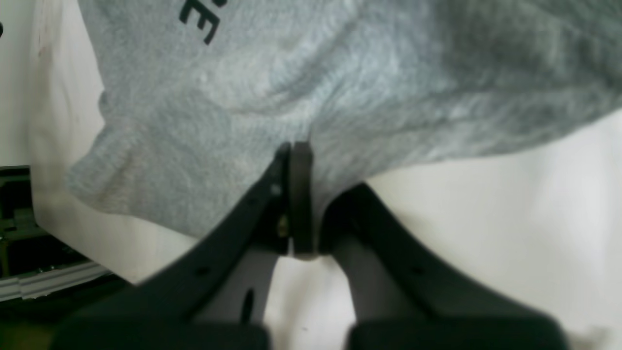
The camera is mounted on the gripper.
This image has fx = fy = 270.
> How far off is the spot at <383, 279> from whoever took this picture? No need to be exact. Spell it out.
Sixty-one millimetres.
> ok so the spot at <228, 235> and the spot at <533, 219>, which one is further away from the camera in this shot
The spot at <533, 219>.
> Is the spot at <215, 252> more distant from the camera than 84 millimetres? True or false?
False.
> Looking at this photo, what's the depth of the spot at <472, 311>? No need to be exact. Spell it out.
Forty-eight millimetres.
> the depth at the spot at <225, 236>? No need to be exact. Spell it out.
Sixty-eight millimetres.
> How far do you reckon the spot at <228, 235> is from the spot at <533, 219>? No need to be exact. Spell it out.
One hundred twenty-four millimetres.
